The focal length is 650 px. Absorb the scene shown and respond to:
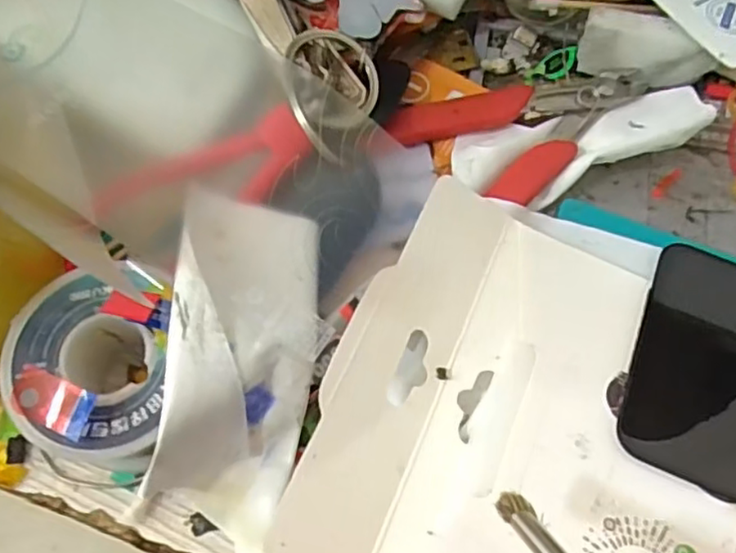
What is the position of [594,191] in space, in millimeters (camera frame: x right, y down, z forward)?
(78, -29, 223)

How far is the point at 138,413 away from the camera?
6.66 inches

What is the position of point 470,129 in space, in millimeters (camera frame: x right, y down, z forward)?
(35, -50, 221)

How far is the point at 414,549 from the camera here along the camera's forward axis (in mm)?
163

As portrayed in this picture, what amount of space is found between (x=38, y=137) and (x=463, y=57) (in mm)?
147

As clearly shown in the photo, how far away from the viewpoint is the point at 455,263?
0.632 ft

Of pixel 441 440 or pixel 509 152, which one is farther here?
pixel 509 152

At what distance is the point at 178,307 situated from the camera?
0.173 meters

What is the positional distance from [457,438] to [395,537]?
0.031 m

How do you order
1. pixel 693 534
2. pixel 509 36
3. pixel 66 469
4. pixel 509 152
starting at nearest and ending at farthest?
pixel 693 534 → pixel 66 469 → pixel 509 152 → pixel 509 36

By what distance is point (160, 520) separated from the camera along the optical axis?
0.188m

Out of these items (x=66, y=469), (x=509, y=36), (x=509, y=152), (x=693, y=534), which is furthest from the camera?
(x=509, y=36)

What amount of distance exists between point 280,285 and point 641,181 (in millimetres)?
131

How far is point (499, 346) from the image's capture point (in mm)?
188

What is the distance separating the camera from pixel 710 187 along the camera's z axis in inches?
8.81

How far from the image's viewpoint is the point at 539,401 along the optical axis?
0.182m

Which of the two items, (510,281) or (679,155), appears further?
(679,155)

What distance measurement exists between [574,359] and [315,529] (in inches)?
3.42

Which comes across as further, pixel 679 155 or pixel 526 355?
pixel 679 155

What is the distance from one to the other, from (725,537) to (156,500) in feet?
0.509

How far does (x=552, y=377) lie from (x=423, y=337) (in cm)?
3.9

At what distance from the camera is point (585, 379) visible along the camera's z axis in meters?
0.186

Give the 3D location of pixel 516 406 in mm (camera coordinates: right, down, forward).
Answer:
(41, 36, 181)
